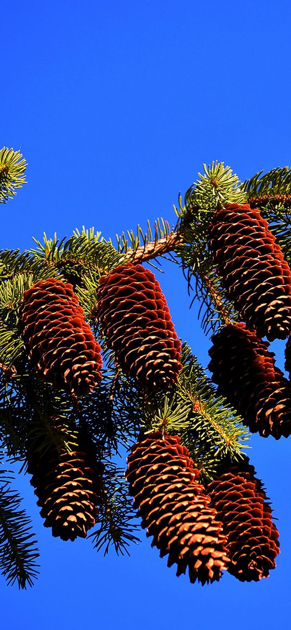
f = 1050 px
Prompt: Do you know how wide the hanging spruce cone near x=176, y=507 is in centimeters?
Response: 5.0 cm

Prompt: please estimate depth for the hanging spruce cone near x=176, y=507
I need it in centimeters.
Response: 74.6 cm

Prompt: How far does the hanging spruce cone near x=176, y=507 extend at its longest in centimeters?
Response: 11.3 cm

